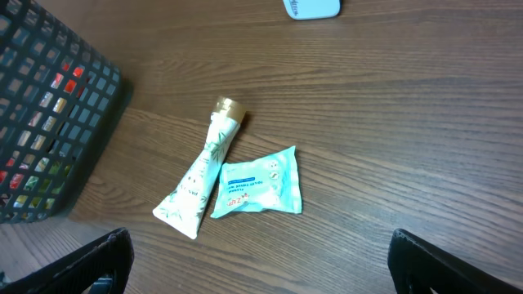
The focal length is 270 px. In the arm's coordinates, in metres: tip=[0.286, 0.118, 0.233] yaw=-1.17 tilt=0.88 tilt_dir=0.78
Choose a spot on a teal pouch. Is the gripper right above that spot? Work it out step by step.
Teal pouch: at (258, 182)
Going straight down, the gripper lands at: (347, 247)
Error right in the picture ≈ -0.101 m
Error up in the picture ≈ 0.081 m
Picture right, in the arm's axes = (cos(yaw), sin(yaw)) = (cos(-1.17), sin(-1.17)) = (0.390, -0.921)
Picture up, in the arm's axes = (-sin(yaw), cos(yaw)) = (0.921, 0.390)
Move = error right × picture right + error up × picture up = -0.101 × (0.390, -0.921) + 0.081 × (0.921, 0.390) = (0.035, 0.125) m
New position = tip + move = (0.286, 0.118) + (0.035, 0.125) = (0.321, 0.243) m
Length of the move = √(0.035² + 0.125²) = 0.130 m
Lined up (within 0.02 m)? 0.130 ≥ 0.02, so no
